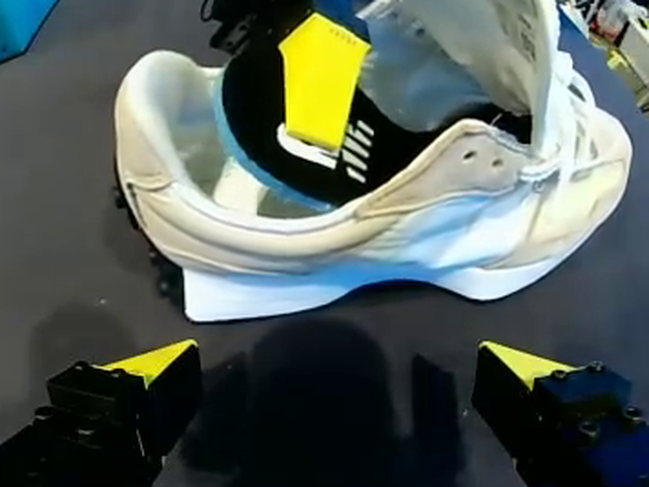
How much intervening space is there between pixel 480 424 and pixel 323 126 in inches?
6.45

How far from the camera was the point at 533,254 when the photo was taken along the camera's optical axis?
0.559ft

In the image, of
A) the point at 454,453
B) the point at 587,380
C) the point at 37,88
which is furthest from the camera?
the point at 37,88

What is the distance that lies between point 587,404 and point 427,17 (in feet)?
0.45

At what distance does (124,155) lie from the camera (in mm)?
110

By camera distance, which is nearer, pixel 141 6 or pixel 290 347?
pixel 290 347

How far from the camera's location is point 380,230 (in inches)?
4.87

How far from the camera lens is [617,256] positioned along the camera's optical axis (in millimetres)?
211

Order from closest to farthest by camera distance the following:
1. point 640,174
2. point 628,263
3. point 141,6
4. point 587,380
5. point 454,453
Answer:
point 587,380
point 454,453
point 628,263
point 640,174
point 141,6

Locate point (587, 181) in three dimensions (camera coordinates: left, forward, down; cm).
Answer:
(-13.4, 16.1, -2.8)

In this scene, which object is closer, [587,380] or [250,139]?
[587,380]

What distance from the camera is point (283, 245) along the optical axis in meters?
0.12

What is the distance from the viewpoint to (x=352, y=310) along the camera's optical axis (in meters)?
0.20

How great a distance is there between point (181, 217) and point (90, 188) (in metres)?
0.16

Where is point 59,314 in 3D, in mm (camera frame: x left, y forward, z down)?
(159, 189, 47)

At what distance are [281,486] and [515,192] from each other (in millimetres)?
169

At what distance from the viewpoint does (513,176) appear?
119mm

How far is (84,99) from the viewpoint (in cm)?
26.0

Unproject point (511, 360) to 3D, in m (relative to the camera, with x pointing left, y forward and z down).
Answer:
(-0.051, 0.095, 0.034)

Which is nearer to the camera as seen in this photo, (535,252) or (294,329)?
(535,252)

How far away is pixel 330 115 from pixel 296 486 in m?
0.17

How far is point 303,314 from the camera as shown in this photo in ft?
0.65

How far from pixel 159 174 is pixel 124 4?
1.171 feet
